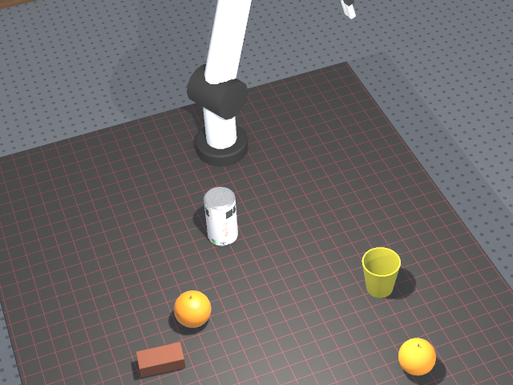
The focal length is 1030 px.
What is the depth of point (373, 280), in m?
2.068
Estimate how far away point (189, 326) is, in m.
2.052
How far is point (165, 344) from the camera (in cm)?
205.5
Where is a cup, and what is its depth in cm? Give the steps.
Position in the image: (381, 271)
Edges: (381, 247), (381, 297)
Size in the image = 297 - 247 = 50 px
Physical size: about 10.1 cm
Depth = focal length * physical size / size in the image = 1030 * 10.1 / 50 = 208.1 cm
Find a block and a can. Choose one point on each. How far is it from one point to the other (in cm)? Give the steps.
Block: pixel (160, 359), depth: about 199.3 cm
Can: pixel (220, 216), depth: about 216.1 cm
Offset across the image: about 29.4 cm
Depth offset = 216.1 - 199.3 = 16.8 cm
Total distance = sqrt(offset across the image^2 + depth offset^2) = sqrt(29.4^2 + 16.8^2) = 33.9 cm
